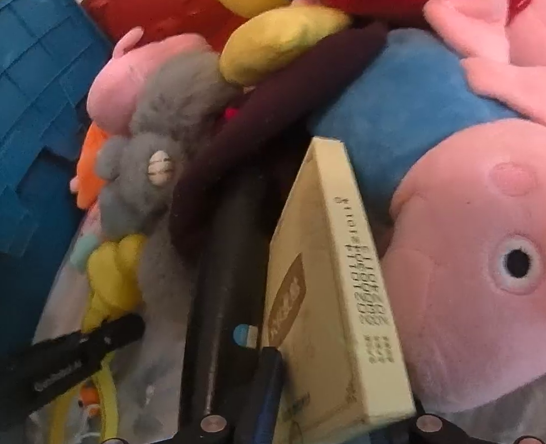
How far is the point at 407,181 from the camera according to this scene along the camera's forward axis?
112 mm

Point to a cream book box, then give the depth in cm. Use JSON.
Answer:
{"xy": [339, 311], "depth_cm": 7.9}

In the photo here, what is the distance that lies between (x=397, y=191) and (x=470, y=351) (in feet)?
0.203

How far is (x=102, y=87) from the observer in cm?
24.1

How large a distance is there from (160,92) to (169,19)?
0.229 meters

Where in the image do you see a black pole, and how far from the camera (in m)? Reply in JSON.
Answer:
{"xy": [222, 288], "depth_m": 0.159}

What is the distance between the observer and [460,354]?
0.080 m

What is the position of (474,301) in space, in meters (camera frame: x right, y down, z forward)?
(0.054, 0.021, 0.080)

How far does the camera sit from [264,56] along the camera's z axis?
0.161 m

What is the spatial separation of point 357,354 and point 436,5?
0.478 ft

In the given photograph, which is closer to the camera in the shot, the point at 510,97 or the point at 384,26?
the point at 510,97

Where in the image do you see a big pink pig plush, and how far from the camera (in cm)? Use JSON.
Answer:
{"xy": [511, 271], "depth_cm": 7.7}

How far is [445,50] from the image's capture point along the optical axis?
11.9 cm

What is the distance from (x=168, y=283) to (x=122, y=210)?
0.066 m

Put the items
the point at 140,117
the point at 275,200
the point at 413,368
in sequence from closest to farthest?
the point at 413,368 → the point at 275,200 → the point at 140,117

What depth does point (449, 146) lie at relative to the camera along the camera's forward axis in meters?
0.104

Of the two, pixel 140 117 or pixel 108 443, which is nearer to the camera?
pixel 108 443

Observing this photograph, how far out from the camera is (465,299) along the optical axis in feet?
0.266

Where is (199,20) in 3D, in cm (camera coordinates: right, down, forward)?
(-9.8, -24.9, 36.6)

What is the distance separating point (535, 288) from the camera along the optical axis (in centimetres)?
7.2
